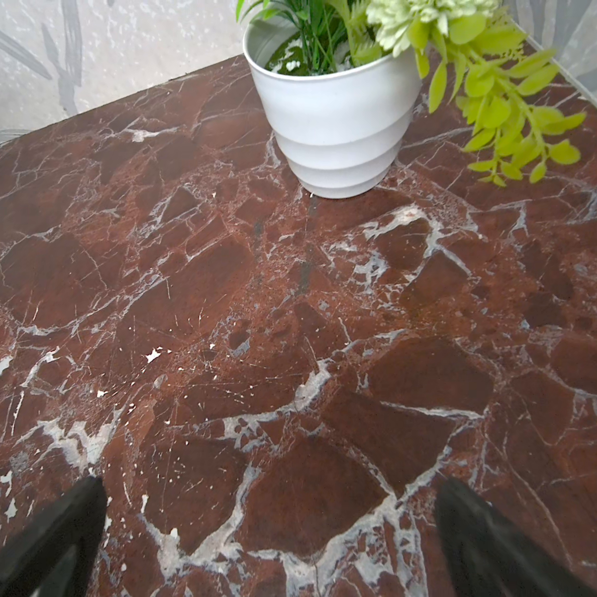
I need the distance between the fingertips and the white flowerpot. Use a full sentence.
The white flowerpot is located 21 cm from the end effector's fingertips.
